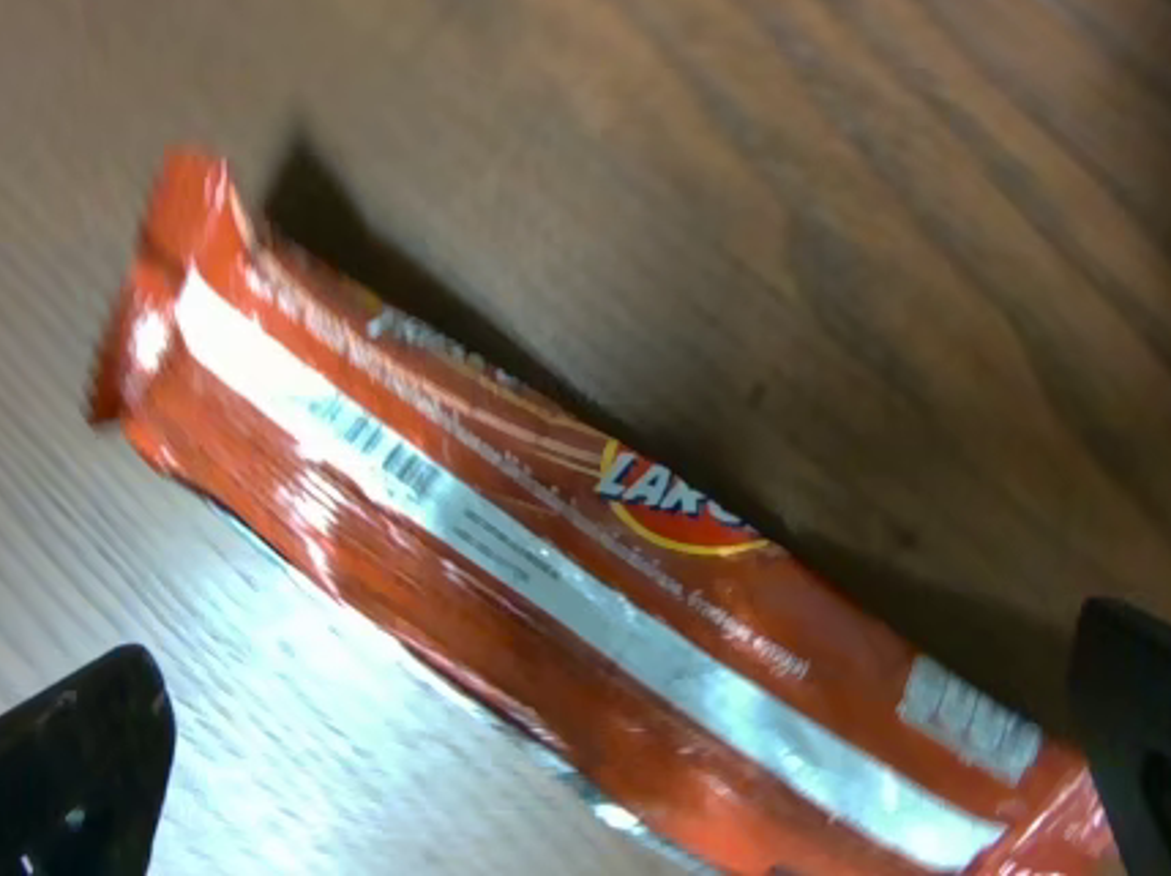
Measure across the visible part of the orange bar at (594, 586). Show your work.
Real span ≈ 4.6 cm
Opposite edges: (503, 719), (671, 474)
Apparent span = √((671 − 503)² + (719 − 474)²) = 297 px
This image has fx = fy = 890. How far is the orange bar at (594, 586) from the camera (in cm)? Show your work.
Distance from the camera = focal length × real span / apparent span = 890 × 4.6 / 297 = 13.8 cm
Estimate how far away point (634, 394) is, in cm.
15.2
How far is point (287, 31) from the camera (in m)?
0.16
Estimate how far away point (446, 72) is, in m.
0.15
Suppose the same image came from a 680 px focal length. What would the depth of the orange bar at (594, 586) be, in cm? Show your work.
Distance from the camera = focal length × real span / apparent span = 680 × 4.6 / 297 = 10.5 cm
